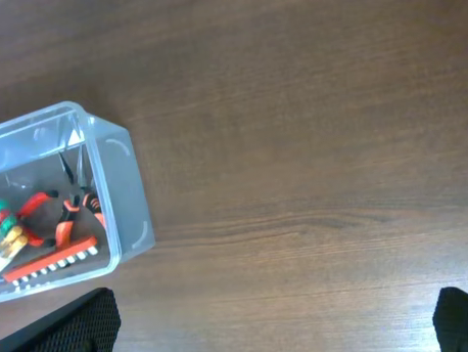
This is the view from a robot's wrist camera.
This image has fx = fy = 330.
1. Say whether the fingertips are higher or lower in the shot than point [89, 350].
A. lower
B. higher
B.
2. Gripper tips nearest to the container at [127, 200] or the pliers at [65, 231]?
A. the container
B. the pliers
A.
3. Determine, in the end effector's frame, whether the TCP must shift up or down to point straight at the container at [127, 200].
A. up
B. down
B.
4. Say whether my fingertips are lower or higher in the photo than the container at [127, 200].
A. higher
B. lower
B.
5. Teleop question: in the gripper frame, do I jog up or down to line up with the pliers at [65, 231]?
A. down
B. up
A.
